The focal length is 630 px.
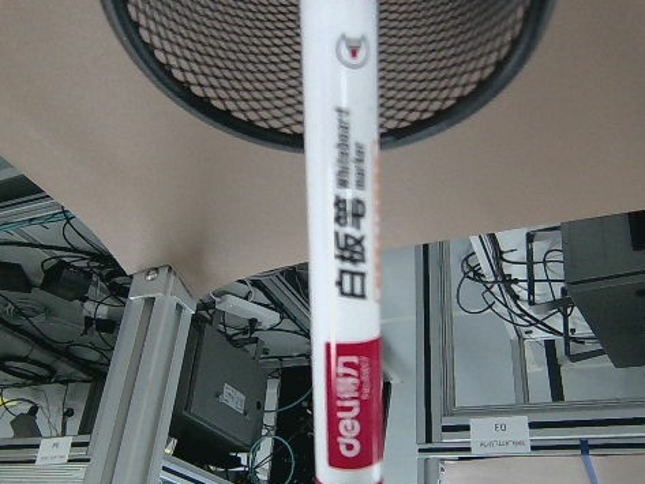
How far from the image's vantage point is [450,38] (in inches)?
6.34

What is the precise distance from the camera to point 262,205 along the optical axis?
1.186ft

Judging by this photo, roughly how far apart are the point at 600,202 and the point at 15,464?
132.5 centimetres

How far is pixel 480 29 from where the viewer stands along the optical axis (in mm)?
152

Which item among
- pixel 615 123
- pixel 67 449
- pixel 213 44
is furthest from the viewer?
pixel 67 449

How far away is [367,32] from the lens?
111mm

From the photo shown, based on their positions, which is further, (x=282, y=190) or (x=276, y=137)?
(x=282, y=190)

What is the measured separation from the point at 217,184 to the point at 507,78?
0.749 feet

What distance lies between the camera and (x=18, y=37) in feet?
0.90

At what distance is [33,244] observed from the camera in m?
1.91

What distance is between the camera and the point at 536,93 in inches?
11.05

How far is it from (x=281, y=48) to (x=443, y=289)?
0.93 m

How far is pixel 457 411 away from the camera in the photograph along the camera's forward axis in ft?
3.11

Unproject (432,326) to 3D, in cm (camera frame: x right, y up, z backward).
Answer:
(17.9, -13.8, -103.3)

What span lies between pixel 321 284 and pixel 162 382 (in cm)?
30.4

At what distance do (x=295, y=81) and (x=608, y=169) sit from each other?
204mm

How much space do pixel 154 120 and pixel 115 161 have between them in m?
0.04

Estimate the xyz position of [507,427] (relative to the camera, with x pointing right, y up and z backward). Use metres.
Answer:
(0.264, -0.265, -0.906)

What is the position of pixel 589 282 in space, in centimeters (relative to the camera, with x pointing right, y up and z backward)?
(59.7, -9.2, -143.1)

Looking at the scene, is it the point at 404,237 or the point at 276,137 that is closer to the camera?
the point at 276,137

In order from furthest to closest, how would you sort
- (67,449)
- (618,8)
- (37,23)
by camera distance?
(67,449) > (37,23) > (618,8)

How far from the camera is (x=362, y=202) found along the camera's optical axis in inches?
4.49
